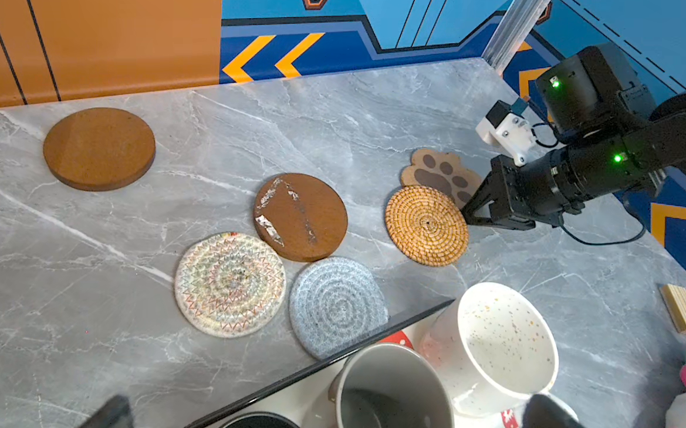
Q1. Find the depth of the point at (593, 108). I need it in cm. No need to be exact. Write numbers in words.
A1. Thirty-seven centimetres

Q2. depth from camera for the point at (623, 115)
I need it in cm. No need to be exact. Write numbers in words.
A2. Thirty-six centimetres

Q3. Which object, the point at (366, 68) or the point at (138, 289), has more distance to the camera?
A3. The point at (366, 68)

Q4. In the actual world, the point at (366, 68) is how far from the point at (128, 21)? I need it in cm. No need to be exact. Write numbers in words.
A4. Thirty-nine centimetres

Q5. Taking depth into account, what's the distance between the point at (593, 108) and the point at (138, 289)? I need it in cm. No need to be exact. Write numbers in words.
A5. Forty-five centimetres

